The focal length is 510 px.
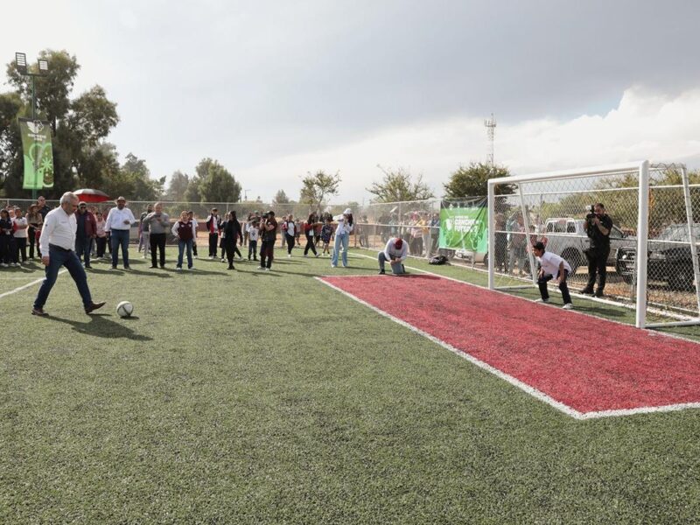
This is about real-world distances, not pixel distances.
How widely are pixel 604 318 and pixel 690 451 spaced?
17.7 feet

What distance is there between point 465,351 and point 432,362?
2.39 ft

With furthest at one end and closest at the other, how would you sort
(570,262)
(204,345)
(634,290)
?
1. (570,262)
2. (634,290)
3. (204,345)

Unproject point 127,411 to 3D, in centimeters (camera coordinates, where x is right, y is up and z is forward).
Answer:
(-187, -125, 425)

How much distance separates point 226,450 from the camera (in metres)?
3.60

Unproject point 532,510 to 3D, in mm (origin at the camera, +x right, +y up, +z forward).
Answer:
(1050, -1428, 2914)

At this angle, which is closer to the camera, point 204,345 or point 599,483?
point 599,483

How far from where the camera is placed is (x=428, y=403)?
4.57 metres

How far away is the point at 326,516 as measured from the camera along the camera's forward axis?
2.82m

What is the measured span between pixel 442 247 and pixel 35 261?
13.6 meters

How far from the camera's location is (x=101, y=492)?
302 centimetres

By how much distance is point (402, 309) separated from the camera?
9234 millimetres

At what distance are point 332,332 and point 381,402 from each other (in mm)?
2829

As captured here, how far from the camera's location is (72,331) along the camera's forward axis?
23.2 feet

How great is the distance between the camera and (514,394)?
4.87 meters

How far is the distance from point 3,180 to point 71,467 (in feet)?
145

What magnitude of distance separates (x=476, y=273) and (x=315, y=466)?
12638 millimetres

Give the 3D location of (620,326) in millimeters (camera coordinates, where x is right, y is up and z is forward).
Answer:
(4287, -1018, 8016)

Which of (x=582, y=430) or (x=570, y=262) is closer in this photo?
(x=582, y=430)

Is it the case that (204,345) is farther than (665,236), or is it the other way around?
(665,236)

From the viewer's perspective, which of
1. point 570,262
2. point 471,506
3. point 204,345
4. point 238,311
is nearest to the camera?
point 471,506

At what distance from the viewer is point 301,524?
9.01 feet

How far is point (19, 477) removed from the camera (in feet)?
10.4
